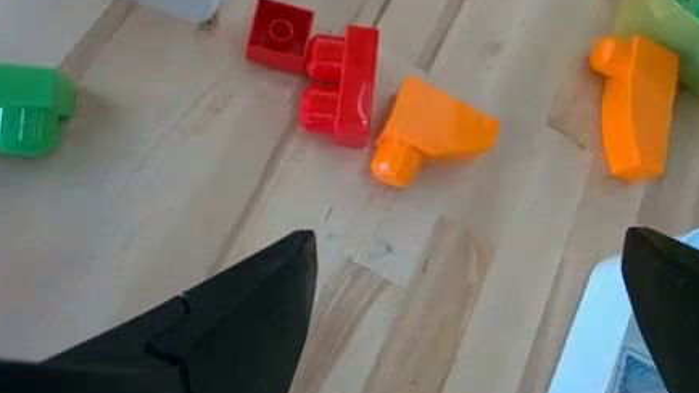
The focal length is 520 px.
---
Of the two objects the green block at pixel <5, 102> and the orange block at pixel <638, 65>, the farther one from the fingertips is the orange block.
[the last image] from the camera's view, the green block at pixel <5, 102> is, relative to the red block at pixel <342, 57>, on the left.
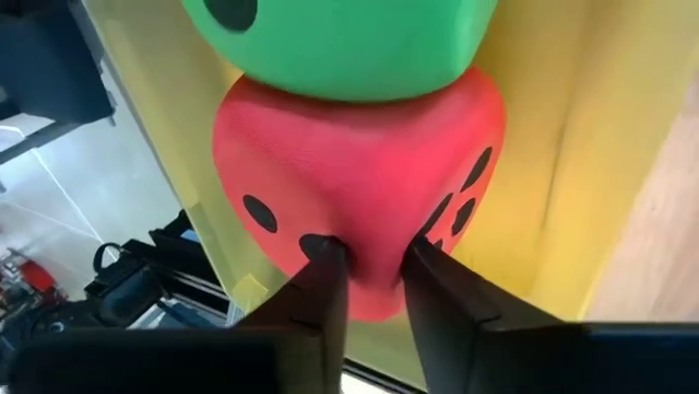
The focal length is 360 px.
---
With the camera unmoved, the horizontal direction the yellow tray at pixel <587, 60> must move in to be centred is left.
